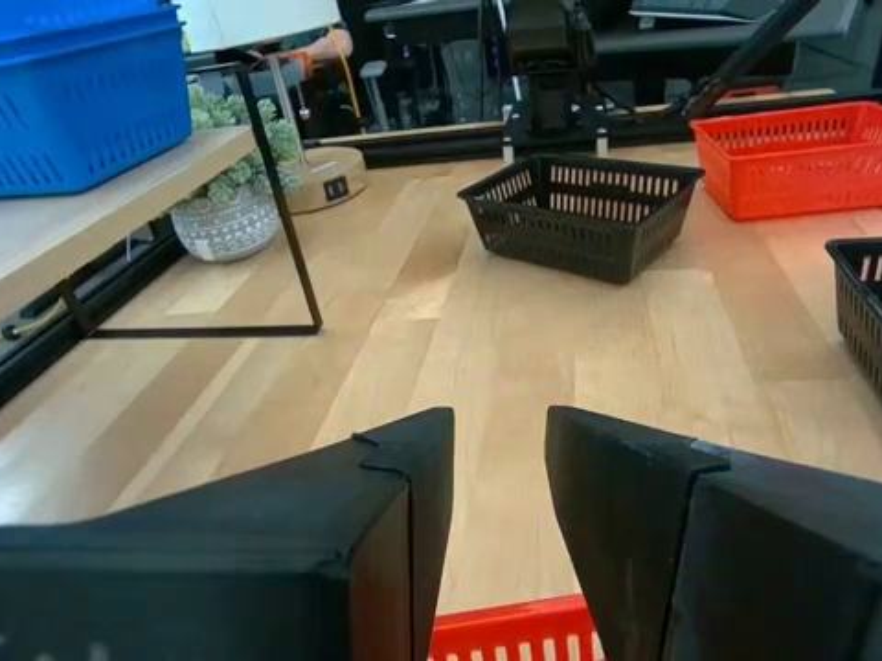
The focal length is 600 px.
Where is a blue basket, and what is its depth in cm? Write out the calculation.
Pixel: (10, 125)
Opposite edges: (6, 42), (33, 194)
Size in pixels = √((33 − 6)² + (194 − 42)²) = 154 px
Physical size ≈ 6.8 cm
Depth = focal length × physical size / size in pixels = 600 × 6.8 / 154 = 26.5 cm
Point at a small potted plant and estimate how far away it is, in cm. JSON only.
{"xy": [226, 221], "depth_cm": 60.0}
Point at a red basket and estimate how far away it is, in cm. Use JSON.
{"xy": [827, 156], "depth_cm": 49.2}
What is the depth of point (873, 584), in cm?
4.0
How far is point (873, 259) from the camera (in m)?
0.352
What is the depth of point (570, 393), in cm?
36.9
